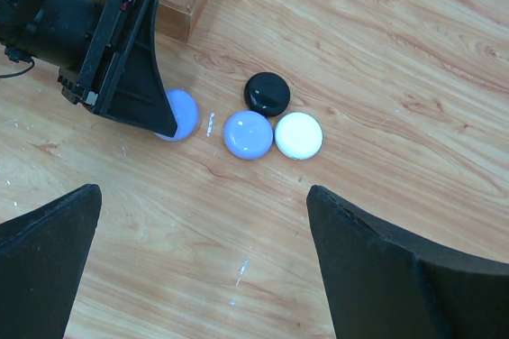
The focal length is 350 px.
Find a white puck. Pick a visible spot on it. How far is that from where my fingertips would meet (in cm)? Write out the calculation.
Where the fingertips would meet: at (202, 195), depth ≈ 14.9 cm
White puck: at (297, 131), depth ≈ 35.2 cm
Ahead = object depth − fingertip depth = 35.2 − 14.9 = 20.3 cm
Right of the fingertips ≈ 8.6 cm
Down from the fingertips ≈ -3.8 cm
Total distance = √(ahead² + right² + down²) = √(20.3² + 8.6² + (-3.8)²) = 22.4 cm
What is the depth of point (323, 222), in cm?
12.9
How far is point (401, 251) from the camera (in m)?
0.080
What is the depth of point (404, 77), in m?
0.417
